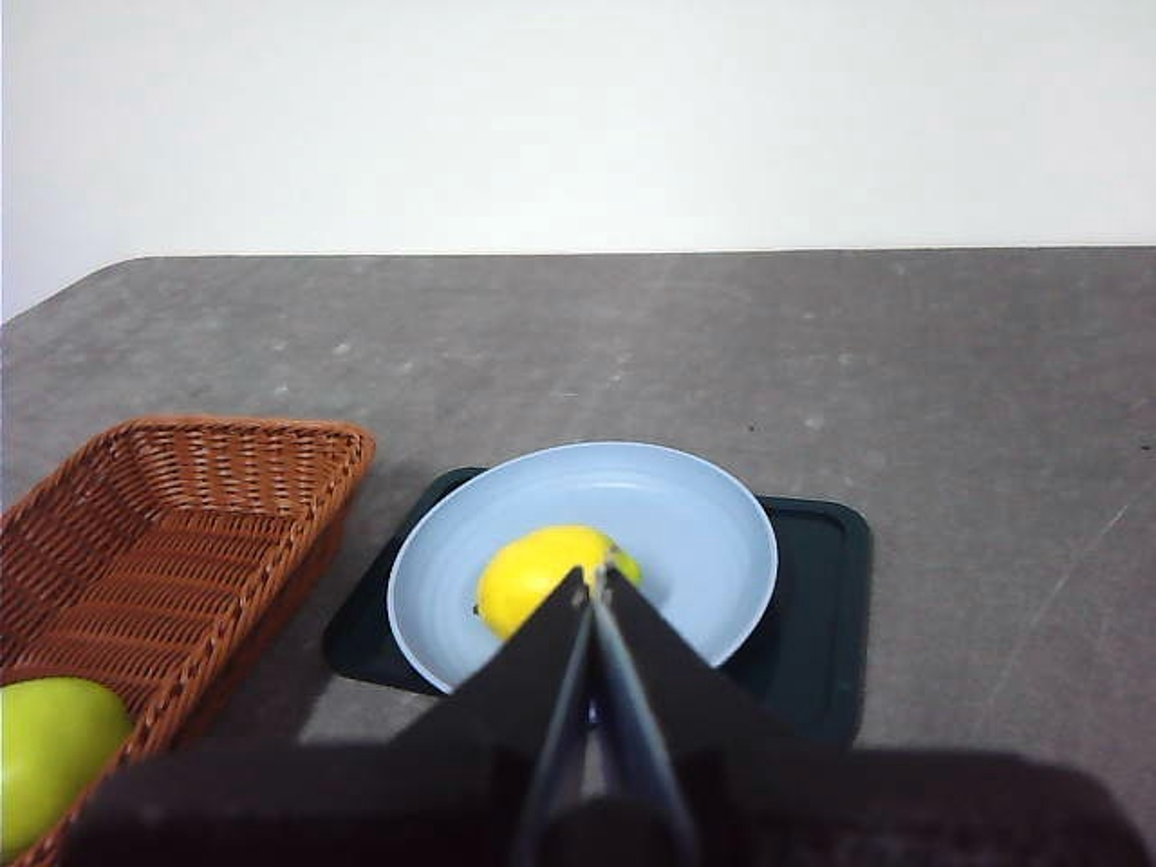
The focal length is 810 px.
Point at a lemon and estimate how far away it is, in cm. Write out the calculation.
Position in the image: (535, 575)
Edges: (478, 603), (614, 544)
Span in pixels = √((614 − 478)² + (603 − 544)²) = 148 px
True span ≈ 6.9 cm
Distance = focal length × true span / span in pixels = 810 × 6.9 / 148 = 37.8 cm
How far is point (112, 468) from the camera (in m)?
0.500
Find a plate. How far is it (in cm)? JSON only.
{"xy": [689, 515], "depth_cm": 45.0}
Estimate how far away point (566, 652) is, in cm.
9.9
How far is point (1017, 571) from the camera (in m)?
0.409
